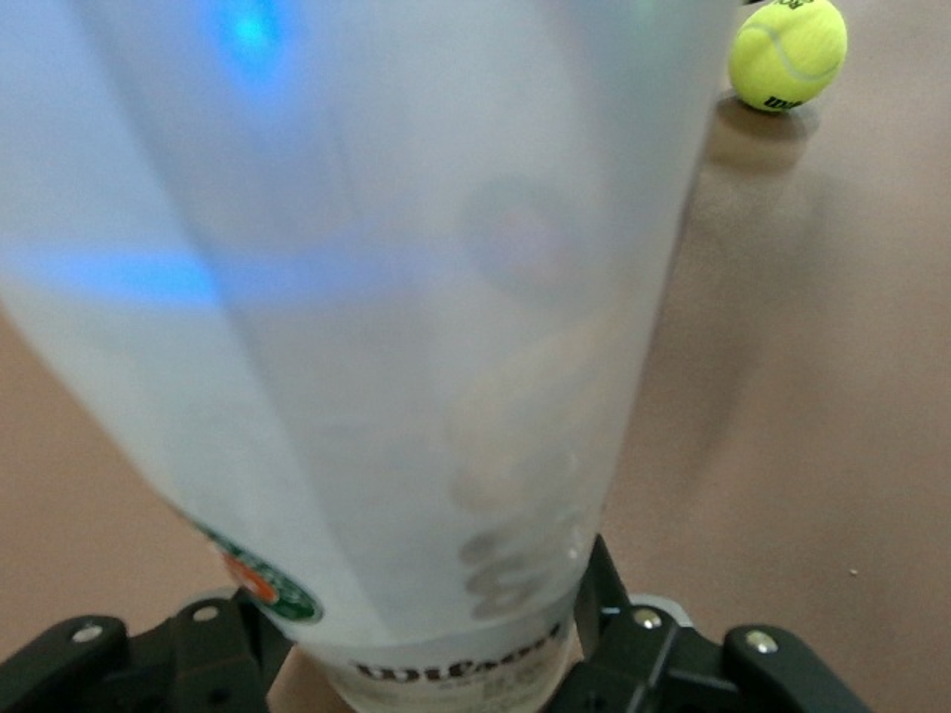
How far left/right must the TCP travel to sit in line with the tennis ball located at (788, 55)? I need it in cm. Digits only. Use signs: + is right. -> 19.9
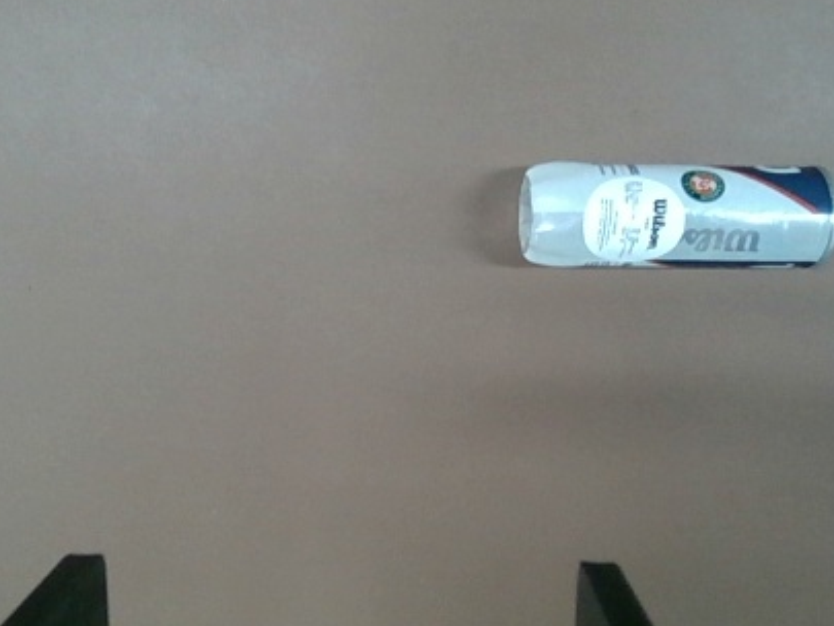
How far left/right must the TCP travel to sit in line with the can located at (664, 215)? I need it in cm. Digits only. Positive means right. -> 19.6
